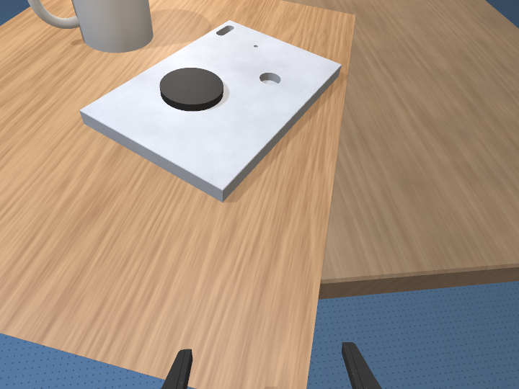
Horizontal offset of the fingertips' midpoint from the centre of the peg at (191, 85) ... 23.5 centimeters
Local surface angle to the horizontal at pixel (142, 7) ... 90°
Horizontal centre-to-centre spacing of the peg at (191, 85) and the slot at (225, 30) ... 11.8 centimeters
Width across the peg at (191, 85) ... 5.5 centimeters
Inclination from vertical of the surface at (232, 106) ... 90°
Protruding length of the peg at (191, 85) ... 0.7 centimeters
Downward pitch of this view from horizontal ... 50°
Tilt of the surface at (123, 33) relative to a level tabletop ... 90°
